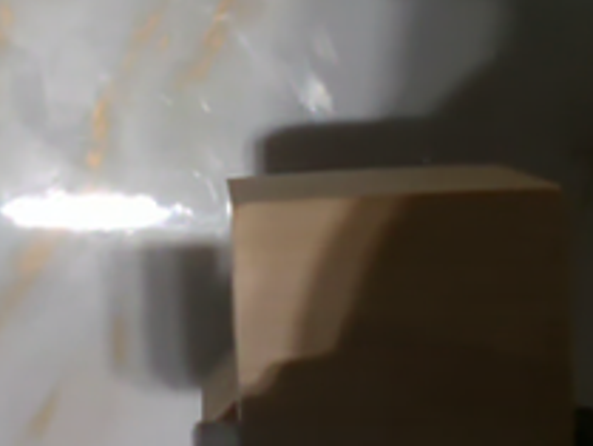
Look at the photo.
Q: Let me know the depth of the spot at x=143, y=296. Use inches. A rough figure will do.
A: 11 in, roughly.
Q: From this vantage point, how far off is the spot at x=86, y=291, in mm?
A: Around 290 mm.
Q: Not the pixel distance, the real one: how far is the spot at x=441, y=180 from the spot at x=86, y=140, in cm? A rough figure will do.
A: About 10 cm, straight-line.
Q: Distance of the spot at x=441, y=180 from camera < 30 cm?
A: Yes
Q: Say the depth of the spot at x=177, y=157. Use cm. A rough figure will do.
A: Its depth is about 29 cm.
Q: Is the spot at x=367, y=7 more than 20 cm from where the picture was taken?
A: Yes
